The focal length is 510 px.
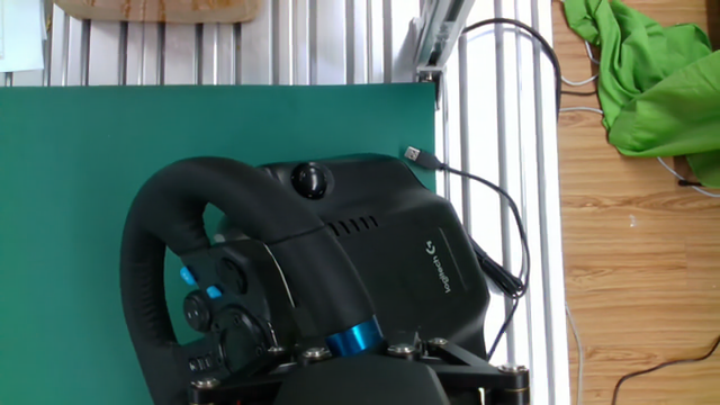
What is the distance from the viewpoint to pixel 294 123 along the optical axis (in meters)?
0.53

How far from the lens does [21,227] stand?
0.52 metres

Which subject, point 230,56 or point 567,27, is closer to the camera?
point 230,56

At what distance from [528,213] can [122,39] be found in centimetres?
46.9

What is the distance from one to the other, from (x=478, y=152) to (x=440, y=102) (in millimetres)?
67

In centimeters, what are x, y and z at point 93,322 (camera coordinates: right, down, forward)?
(-27.4, 11.4, 51.6)

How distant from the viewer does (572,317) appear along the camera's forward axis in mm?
1387

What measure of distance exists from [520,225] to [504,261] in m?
0.04

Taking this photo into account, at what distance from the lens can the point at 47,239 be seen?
0.52 m

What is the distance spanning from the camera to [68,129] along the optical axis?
1.737 feet

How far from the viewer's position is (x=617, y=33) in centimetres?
140.8

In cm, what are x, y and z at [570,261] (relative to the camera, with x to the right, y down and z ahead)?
(56.6, 14.2, 139.7)

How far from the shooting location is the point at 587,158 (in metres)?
1.42

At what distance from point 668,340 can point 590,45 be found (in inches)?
33.24

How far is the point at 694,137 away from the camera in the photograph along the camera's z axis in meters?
1.27

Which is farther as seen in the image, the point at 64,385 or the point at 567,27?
the point at 567,27

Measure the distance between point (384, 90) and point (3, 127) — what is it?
398 millimetres

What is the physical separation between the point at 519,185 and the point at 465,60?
0.480 feet

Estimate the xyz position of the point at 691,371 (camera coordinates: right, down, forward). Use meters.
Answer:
(0.892, 0.442, 1.385)

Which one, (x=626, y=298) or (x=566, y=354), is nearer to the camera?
(x=566, y=354)

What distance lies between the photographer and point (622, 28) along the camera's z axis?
1.42 meters
